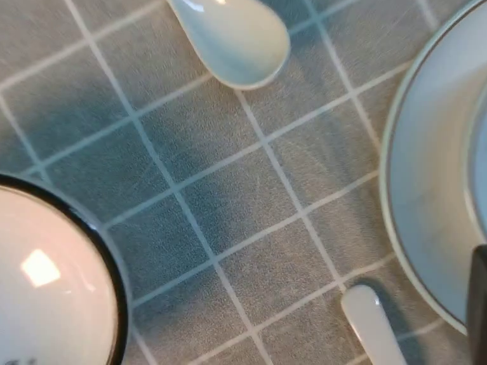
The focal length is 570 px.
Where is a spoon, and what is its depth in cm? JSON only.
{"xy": [362, 308], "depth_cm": 28.4}
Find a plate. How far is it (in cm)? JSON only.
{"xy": [435, 235], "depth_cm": 27.2}
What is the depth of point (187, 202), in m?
0.28
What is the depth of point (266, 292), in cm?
28.2
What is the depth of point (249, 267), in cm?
28.1
